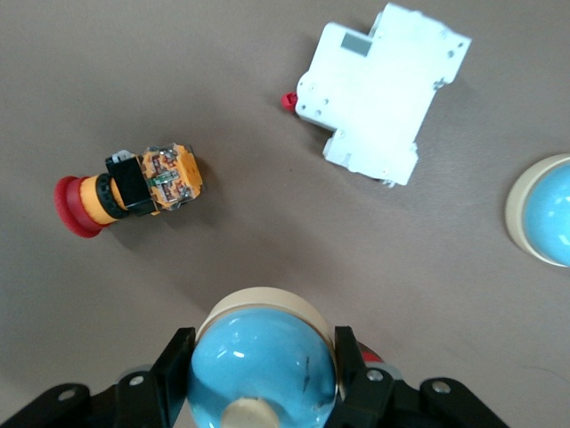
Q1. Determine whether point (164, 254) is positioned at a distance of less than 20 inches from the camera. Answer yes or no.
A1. yes

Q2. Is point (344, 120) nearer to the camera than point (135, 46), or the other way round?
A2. point (344, 120)

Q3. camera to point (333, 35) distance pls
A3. 6.4 inches

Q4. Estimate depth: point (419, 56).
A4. 6.3 inches

